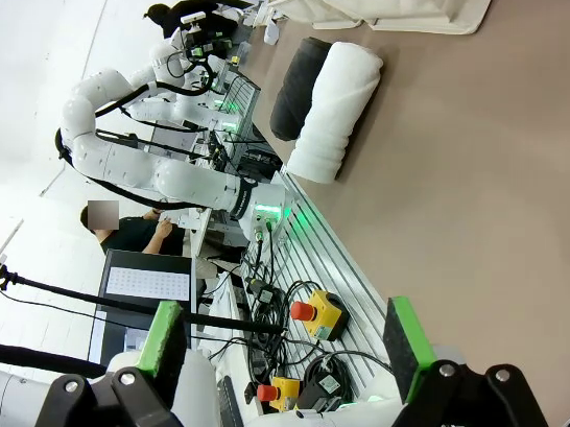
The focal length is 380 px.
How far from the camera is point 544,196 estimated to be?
0.255 m

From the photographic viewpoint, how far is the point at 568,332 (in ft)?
0.681

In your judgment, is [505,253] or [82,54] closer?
[505,253]

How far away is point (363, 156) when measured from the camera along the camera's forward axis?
532 mm

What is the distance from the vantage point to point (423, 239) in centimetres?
38.3

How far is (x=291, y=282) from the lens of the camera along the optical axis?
3.247ft

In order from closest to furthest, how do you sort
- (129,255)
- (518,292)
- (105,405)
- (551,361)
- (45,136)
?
(105,405) < (551,361) < (518,292) < (129,255) < (45,136)

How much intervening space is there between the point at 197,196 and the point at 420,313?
83.0 centimetres

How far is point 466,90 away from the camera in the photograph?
36.3 cm

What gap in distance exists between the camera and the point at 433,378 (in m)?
0.089

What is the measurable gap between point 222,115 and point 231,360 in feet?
5.463

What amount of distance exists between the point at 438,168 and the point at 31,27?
5.274 m

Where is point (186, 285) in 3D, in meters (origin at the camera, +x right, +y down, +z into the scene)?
(-0.390, 0.285, 1.437)

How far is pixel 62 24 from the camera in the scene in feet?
12.286

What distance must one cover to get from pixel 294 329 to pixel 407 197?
0.582 meters

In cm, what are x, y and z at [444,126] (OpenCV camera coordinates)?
(17.7, -9.6, 38.6)

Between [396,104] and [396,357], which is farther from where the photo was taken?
[396,104]

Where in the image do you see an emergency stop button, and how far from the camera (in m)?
(317, 313), 0.720 m

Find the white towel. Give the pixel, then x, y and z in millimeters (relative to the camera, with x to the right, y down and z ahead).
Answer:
[333,110], at (71, -151, 533)
